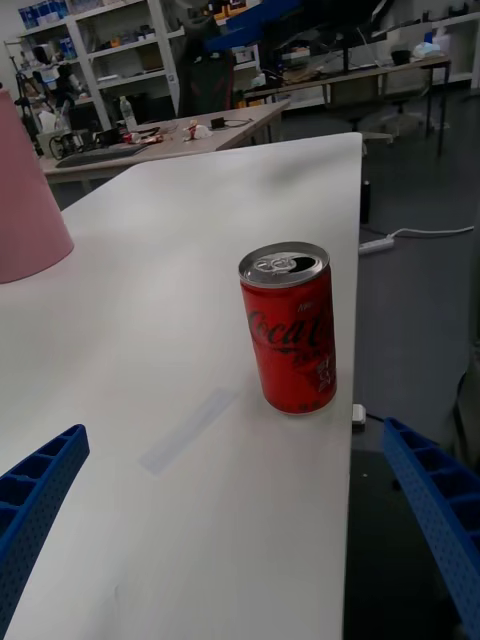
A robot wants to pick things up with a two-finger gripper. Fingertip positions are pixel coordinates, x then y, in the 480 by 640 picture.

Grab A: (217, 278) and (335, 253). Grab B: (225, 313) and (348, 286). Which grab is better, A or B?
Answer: B

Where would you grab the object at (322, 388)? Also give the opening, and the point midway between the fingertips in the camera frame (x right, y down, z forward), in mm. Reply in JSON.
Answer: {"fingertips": [[230, 312], [349, 295]], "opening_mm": 74, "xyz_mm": [31, -11, 243]}

